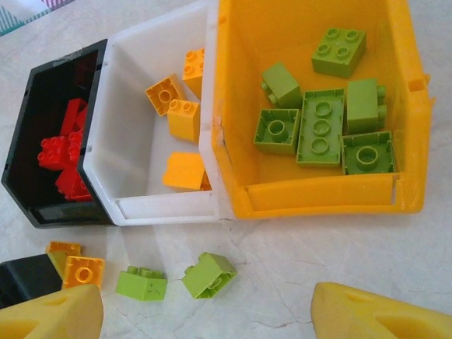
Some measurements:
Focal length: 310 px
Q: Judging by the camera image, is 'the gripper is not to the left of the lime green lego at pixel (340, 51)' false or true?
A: false
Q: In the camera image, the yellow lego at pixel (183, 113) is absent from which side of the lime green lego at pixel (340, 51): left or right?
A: right
